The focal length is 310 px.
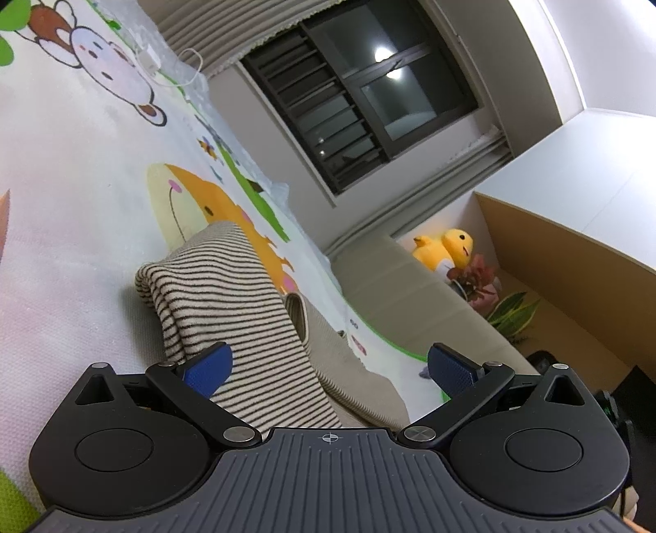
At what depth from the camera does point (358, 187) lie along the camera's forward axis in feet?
7.28

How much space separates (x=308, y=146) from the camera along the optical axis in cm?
210.8

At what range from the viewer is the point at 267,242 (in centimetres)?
45.2

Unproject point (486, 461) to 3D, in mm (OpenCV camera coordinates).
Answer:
(31, 38, 47)

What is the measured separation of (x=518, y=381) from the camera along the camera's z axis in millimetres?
81

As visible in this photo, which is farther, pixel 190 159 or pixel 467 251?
pixel 467 251

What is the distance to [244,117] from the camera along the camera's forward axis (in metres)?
1.86

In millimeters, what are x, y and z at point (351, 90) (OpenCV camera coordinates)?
(155, -1350, 1993)

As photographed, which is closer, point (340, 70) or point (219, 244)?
point (219, 244)

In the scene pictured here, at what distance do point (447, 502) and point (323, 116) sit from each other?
2.37 meters

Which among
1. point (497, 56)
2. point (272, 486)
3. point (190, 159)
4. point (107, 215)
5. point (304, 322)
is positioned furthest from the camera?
point (497, 56)

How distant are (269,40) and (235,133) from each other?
78.5 centimetres

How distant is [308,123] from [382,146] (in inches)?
23.20

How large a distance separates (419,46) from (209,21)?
5.321ft

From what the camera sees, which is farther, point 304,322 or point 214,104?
point 214,104

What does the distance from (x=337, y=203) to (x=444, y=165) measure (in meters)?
0.93

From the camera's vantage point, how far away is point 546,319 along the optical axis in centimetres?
123.3

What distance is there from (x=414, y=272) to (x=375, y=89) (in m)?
1.67

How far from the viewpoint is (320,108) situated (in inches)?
80.73

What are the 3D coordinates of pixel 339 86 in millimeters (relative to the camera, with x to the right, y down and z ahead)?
(67, -1382, 1990)

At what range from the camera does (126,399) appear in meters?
0.06

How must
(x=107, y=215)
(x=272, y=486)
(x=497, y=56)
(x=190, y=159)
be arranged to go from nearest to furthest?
(x=272, y=486)
(x=107, y=215)
(x=190, y=159)
(x=497, y=56)

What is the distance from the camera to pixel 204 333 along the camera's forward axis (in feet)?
0.44
